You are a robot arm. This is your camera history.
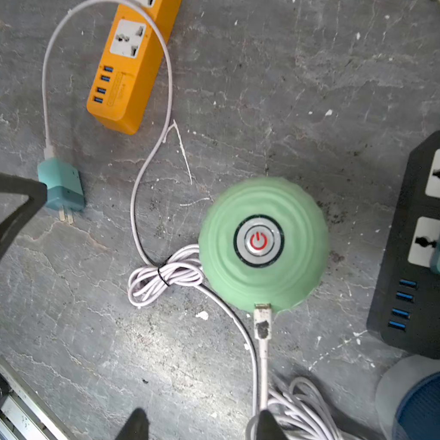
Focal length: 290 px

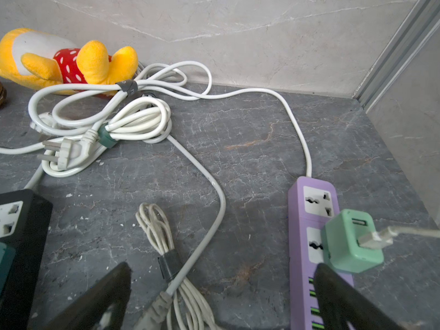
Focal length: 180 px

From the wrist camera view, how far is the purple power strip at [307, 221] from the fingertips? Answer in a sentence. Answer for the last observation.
It's 14.2 centimetres.

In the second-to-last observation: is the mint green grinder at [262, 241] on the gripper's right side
Yes

